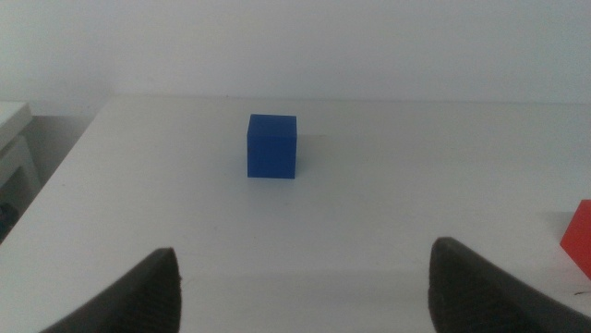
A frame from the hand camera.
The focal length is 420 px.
The horizontal offset in the image from the tool tip to the red cube at (578, 239) is twenty-three centimetres right.
Along the gripper's pointing direction, the red cube at (578, 239) lies ahead of the fingertips by twenty centimetres.
